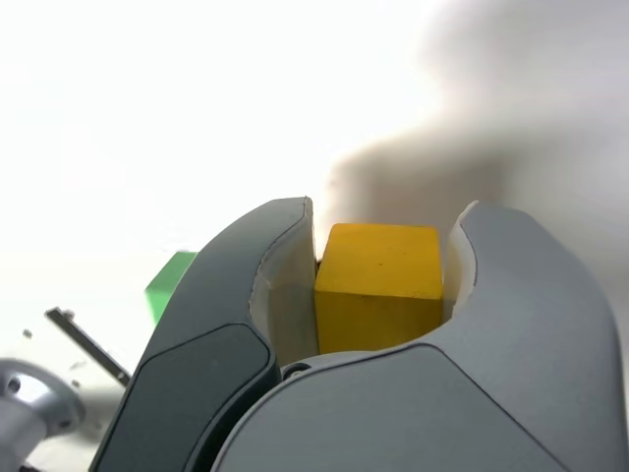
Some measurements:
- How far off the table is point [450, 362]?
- 13.6 centimetres
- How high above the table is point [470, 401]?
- 14.3 centimetres
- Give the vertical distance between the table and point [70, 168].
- 0.0 centimetres
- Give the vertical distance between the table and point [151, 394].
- 14.5 centimetres
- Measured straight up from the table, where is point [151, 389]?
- 14.4 centimetres
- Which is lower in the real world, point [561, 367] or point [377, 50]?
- point [377, 50]
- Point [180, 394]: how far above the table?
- 14.5 centimetres
